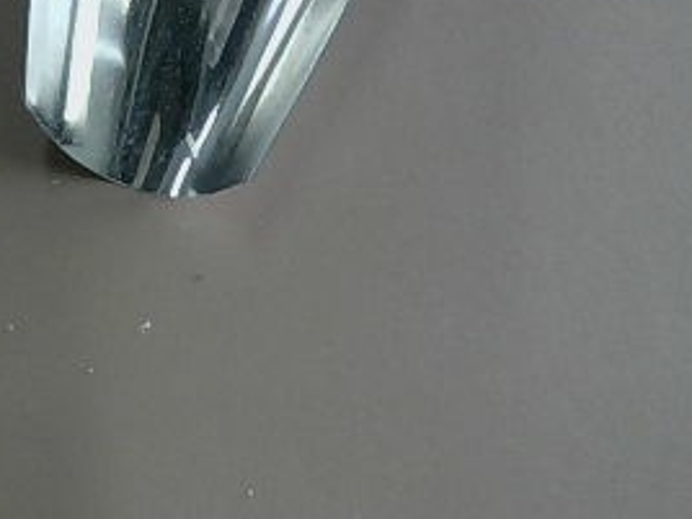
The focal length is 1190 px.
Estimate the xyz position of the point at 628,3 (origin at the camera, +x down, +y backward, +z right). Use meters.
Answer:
(-0.075, -0.358, 0.082)

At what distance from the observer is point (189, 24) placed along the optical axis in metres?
0.327

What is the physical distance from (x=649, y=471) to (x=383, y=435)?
77 mm

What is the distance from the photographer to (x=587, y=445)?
1.166 ft

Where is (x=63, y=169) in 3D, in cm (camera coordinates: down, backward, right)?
(-2.7, -34.4, -8.3)

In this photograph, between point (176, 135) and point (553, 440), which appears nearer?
point (176, 135)

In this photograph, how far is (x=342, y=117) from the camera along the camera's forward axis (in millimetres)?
351

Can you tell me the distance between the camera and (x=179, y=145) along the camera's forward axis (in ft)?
1.088

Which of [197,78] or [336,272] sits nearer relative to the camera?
[197,78]

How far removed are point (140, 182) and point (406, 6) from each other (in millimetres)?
94

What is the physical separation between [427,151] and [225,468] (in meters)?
0.110

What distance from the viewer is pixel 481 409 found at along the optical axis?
353 mm

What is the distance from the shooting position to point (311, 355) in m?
0.349

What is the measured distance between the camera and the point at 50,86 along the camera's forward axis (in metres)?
0.320

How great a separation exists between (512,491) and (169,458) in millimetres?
100

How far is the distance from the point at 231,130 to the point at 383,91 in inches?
1.98

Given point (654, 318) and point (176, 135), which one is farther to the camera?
point (654, 318)

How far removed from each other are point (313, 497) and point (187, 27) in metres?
0.139

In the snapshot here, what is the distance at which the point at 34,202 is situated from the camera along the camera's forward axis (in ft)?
1.126

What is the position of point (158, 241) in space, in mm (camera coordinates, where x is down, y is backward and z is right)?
(-5, -346, -55)

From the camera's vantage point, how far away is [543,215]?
35.5 cm
